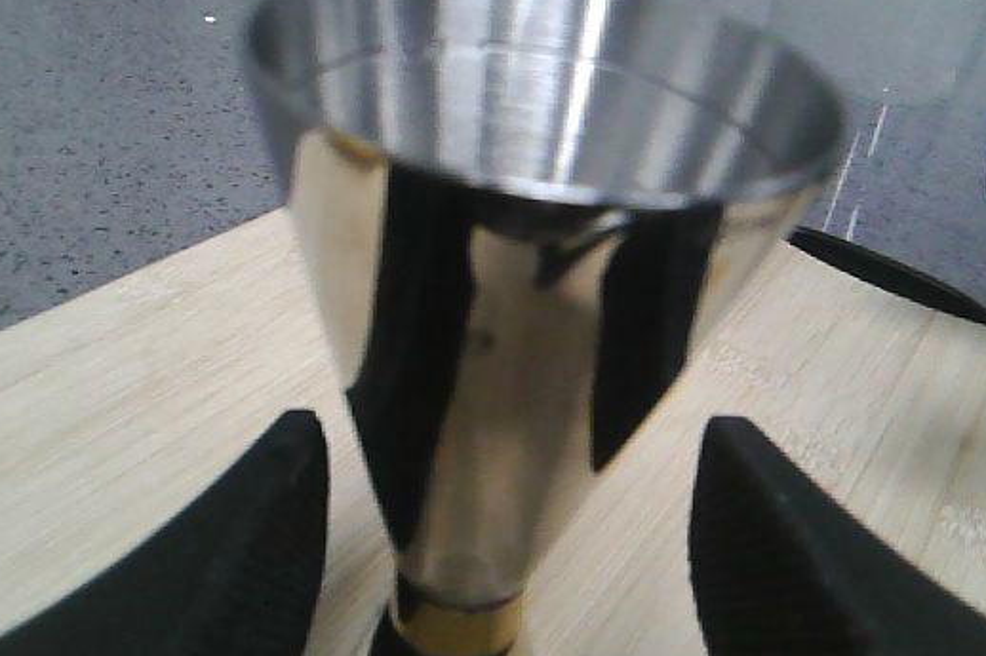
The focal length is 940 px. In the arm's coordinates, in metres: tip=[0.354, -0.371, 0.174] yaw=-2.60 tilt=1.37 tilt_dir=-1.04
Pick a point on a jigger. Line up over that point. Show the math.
Jigger: at (541, 162)
Where the gripper would land: (515, 477)
Gap right in the image ~ -0.003 m
Gap up in the image ~ -0.004 m
Image right, in the arm's axes = (cos(yaw), sin(yaw)) = (cos(-2.60), sin(-2.60)) = (-0.857, -0.516)
Image up, in the arm's axes = (-sin(yaw), cos(yaw)) = (0.516, -0.857)
Move = gap right * image right + gap up * image up = -0.003 * (-0.857, -0.516) + (-0.004) * (0.516, -0.857) = (0.001, 0.005) m
Target = tip + move = (0.354, -0.371) + (0.001, 0.005) = (0.355, -0.366) m
Distance to move = sqrt(0.001**2 + 0.005**2) = 0.005 m
Lined up already (within 0.02 m)? 0.005 < 0.02, so yes
